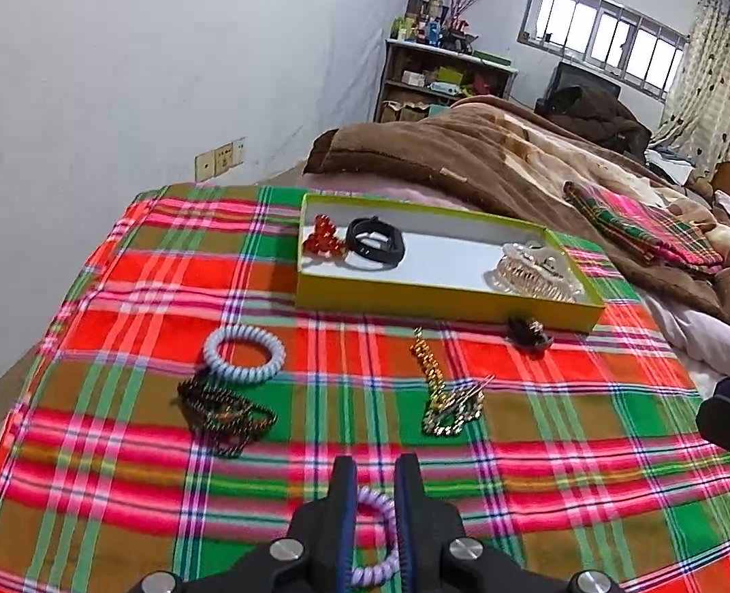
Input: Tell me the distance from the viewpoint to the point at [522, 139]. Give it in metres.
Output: 1.089 metres
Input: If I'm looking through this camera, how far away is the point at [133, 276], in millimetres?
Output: 315 millimetres
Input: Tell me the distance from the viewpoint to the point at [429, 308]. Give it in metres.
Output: 0.321 metres
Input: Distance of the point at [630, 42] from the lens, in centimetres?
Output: 188.9 centimetres
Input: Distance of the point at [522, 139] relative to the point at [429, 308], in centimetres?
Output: 98.5 centimetres
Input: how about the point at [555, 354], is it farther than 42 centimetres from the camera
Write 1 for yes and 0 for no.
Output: 0
